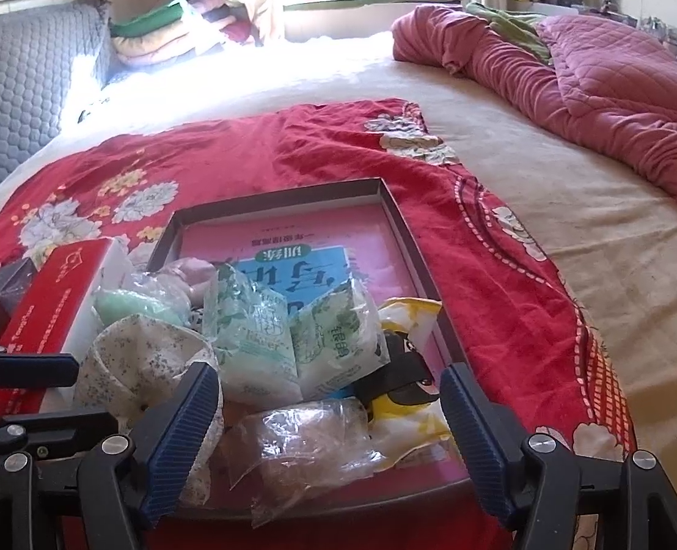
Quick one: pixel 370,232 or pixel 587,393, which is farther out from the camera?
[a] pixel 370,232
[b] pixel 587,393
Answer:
a
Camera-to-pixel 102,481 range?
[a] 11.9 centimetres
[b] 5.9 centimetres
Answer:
b
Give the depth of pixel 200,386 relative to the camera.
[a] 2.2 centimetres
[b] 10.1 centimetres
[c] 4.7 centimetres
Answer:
b
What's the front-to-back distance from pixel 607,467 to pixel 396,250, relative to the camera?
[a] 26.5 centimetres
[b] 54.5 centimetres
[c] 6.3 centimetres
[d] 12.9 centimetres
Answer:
a
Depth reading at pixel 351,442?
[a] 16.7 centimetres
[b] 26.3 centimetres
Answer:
a
